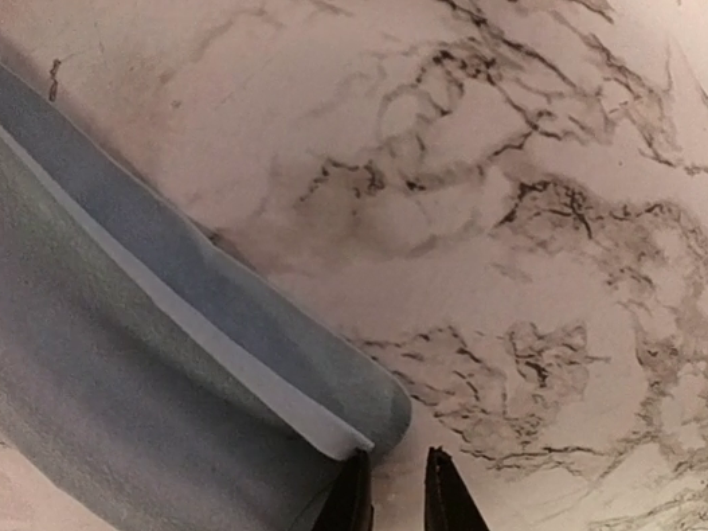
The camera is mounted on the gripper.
In this camera frame, the fingers aim at the light blue cloth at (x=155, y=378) once they move up.
To bring the tool in line with the light blue cloth, nudge it left.
